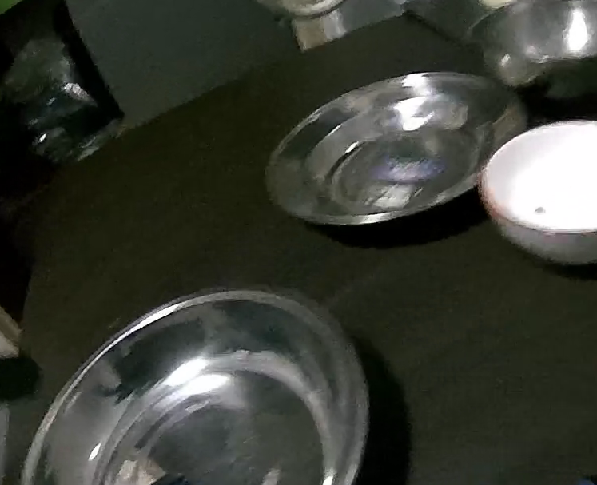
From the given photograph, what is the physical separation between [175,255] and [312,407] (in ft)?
0.625

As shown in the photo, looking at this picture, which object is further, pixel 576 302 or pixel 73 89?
pixel 73 89

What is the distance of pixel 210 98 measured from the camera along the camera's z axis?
0.583 metres

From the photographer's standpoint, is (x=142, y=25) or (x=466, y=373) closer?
(x=466, y=373)

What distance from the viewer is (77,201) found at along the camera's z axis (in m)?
0.530

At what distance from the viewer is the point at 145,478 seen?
244mm

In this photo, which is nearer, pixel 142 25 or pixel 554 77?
pixel 554 77

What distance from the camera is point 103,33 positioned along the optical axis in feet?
3.604

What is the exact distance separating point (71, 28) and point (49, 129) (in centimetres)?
36.4

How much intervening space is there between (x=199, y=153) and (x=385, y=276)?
0.250m

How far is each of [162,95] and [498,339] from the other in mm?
1092

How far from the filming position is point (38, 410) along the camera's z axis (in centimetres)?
32.9

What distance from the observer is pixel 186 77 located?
3.922 feet

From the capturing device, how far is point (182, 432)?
10.03 inches

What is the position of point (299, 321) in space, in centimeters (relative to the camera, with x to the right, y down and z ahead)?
(0.0, 3.3, 24.9)

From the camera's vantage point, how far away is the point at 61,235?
49.1 cm

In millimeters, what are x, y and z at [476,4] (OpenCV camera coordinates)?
(166, -242, 538)

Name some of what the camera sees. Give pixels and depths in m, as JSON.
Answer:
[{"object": "shiny steel plate", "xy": [209, 439], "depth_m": 0.247}, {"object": "steel bowl", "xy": [565, 39], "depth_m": 0.374}, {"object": "dark cloth-covered table", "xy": [537, 359], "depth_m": 0.227}]
